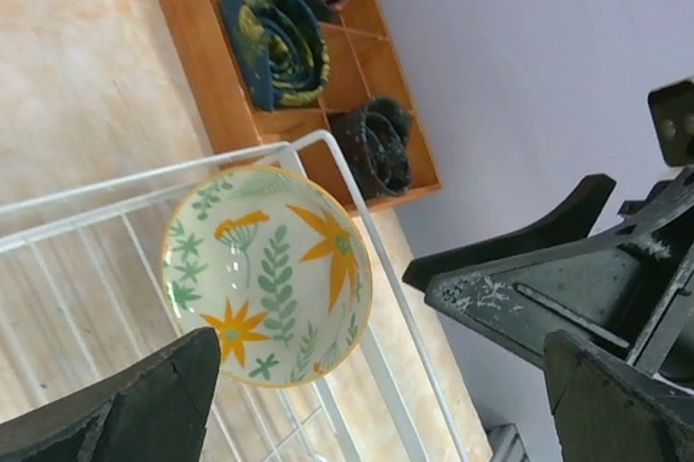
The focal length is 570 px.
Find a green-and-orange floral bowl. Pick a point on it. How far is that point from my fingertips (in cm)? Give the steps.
Where the fingertips would meet: pixel (381, 345), depth ~ 14.9 cm
Green-and-orange floral bowl: pixel (266, 264), depth ~ 33.9 cm
Ahead = object depth - fingertip depth = 33.9 - 14.9 = 19.0 cm
Right of the fingertips ~ -6.8 cm
Down from the fingertips ~ -2.4 cm
Total distance = sqrt(ahead**2 + right**2 + down**2) = sqrt(19.0**2 + (-6.8)**2 + (-2.4)**2) = 20.3 cm
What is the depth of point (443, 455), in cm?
57.8
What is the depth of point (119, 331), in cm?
33.6
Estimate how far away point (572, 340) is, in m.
0.133
